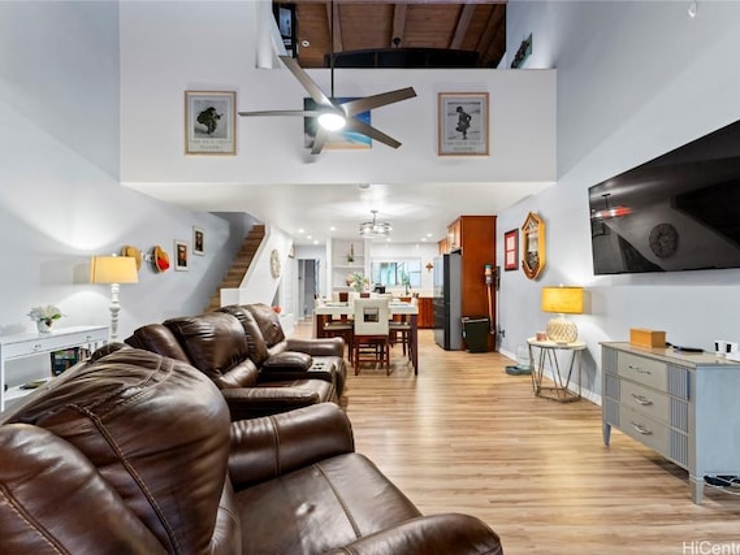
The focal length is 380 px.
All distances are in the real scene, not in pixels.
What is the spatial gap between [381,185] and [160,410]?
13.5 feet

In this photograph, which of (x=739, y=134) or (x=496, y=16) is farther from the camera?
(x=496, y=16)

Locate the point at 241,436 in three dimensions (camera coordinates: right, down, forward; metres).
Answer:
(-0.48, 0.60, 1.43)

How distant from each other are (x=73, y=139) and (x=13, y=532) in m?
4.29

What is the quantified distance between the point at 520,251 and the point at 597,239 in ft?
6.77

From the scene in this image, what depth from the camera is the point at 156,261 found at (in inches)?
200

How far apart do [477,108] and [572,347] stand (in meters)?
2.87

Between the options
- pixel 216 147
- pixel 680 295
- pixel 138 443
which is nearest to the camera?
pixel 138 443

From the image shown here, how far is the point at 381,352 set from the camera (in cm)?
548

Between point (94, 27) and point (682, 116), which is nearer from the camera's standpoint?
point (682, 116)

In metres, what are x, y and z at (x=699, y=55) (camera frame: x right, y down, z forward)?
(2.18, -1.47, 2.50)

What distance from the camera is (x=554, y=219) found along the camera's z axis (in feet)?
14.6

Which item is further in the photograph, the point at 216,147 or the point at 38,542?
the point at 216,147

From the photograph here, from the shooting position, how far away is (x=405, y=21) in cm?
617

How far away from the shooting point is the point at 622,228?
302cm

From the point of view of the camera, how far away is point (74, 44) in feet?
12.2

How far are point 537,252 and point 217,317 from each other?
3838 millimetres

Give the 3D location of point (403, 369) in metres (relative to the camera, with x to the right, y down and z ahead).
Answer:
(0.47, 1.27, 5.22)

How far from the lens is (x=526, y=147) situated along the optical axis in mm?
4456

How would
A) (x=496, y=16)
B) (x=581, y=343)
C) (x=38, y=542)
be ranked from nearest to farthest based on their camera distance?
(x=38, y=542)
(x=581, y=343)
(x=496, y=16)

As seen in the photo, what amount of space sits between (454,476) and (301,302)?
9798 millimetres

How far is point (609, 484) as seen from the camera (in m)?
2.26

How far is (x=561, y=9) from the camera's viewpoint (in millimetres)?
4366
